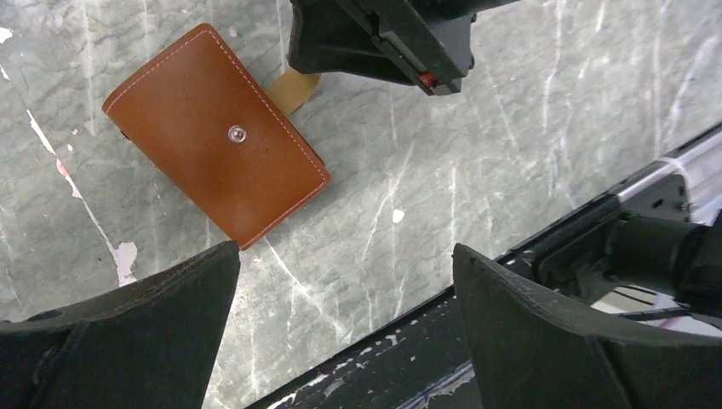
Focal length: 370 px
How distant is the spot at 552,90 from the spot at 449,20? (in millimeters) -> 232 millimeters
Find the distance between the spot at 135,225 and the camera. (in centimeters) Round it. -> 21 centimeters
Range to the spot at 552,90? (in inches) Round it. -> 12 inches
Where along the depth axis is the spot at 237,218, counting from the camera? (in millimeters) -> 206 millimeters
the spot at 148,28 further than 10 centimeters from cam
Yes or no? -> Yes
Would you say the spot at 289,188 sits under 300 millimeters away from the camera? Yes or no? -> Yes
